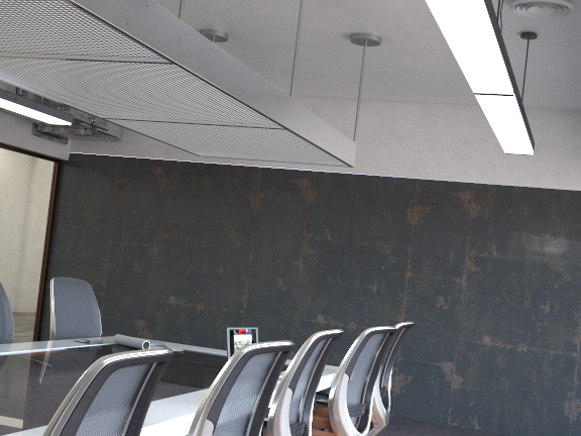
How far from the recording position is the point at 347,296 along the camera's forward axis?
9.69 m

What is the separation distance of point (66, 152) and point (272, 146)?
492 centimetres

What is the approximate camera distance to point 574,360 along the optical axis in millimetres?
8899

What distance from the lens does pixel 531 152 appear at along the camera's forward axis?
255 inches

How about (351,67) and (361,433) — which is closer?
(361,433)

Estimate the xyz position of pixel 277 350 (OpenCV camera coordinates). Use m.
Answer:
(-0.04, 0.46, 3.11)

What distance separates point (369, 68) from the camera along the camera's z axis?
327 inches

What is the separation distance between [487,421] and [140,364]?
7373 millimetres

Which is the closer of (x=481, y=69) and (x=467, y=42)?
(x=467, y=42)

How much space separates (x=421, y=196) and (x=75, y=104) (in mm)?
4718

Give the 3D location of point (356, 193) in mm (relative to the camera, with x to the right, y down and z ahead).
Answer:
(721, -268, 9759)

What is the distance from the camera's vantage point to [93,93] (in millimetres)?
5261

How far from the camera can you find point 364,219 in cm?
970

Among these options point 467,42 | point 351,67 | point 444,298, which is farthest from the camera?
point 444,298

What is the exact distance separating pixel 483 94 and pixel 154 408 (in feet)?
7.70

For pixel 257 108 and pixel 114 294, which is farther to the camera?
pixel 114 294

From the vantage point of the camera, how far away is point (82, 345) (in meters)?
6.07

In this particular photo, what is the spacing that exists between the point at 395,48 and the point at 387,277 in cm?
290

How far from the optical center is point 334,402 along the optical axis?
4879 millimetres

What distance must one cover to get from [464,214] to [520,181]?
0.67 metres

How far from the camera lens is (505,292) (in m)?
9.17

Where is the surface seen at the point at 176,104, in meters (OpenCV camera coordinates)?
(-0.68, -0.67, 5.32)

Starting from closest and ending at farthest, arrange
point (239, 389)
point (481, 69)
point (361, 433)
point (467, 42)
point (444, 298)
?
point (239, 389), point (467, 42), point (481, 69), point (361, 433), point (444, 298)
